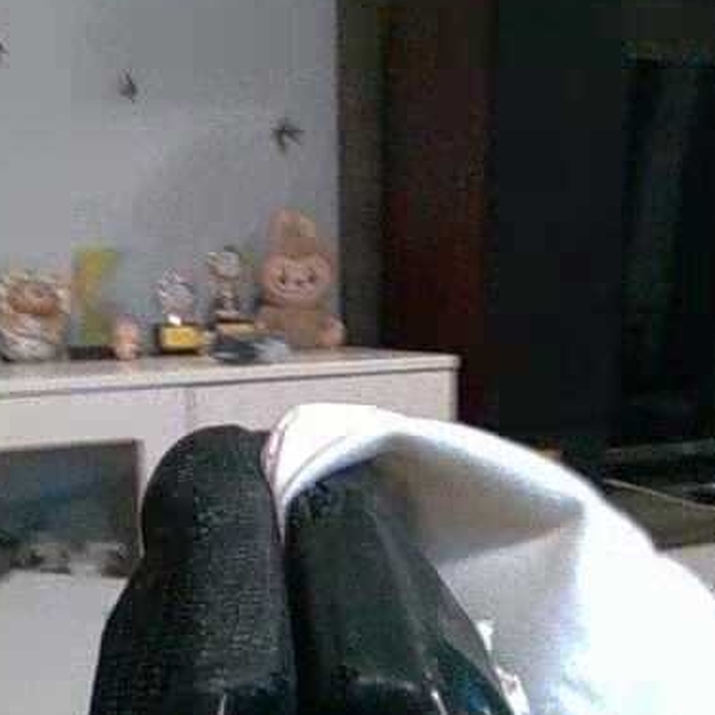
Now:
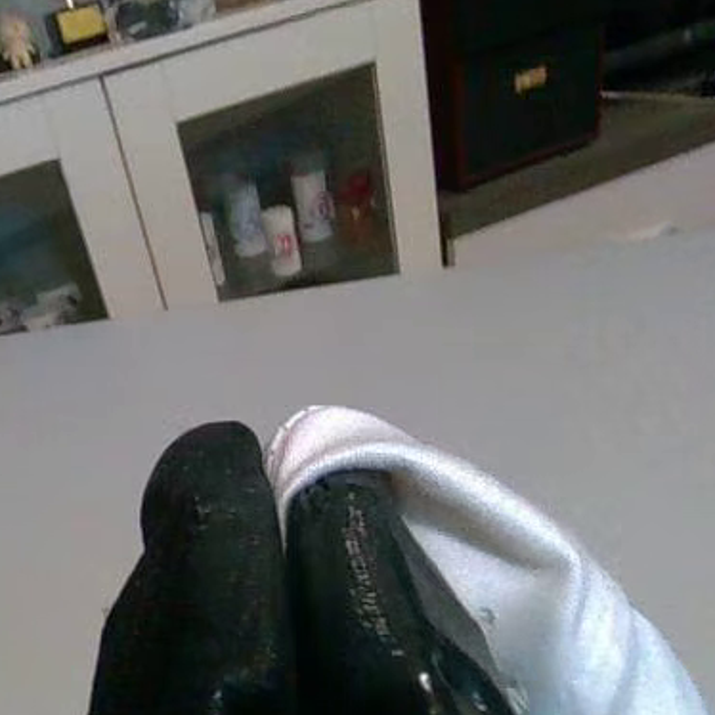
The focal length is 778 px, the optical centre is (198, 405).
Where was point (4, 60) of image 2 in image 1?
[110, 349]
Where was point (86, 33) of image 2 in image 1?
[180, 344]
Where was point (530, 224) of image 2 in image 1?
hidden
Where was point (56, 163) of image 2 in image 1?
[133, 442]
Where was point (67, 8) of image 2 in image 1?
[171, 324]
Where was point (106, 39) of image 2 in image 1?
[195, 353]
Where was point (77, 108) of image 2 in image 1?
[163, 404]
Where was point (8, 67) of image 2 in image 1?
[112, 355]
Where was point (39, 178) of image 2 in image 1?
[116, 451]
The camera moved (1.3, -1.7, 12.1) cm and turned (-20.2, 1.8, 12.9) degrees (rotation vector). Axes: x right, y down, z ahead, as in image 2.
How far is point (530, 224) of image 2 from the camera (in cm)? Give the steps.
Same point in image 1: hidden, so can't triangulate
Depth by eye ≈ 103.8 cm
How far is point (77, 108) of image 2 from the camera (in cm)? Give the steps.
Same point in image 1: (163, 404)
Lens distortion: small
With the camera's turn undone = (163, 404) rotated by (20.2, -1.8, -12.9) degrees = (104, 131)
Shift in x = 104 - 77 = 27 px
Pixels from centre = 104 - 198 = -94 px
Depth = (focal length * move right - pixels from centre * move ahead) / shift = (778 * 1.3 - (-94) * 12.1) / 27 = (1011.4 - (-1137.4)) / 27 = 2148.8 / 27 = 79.6 cm
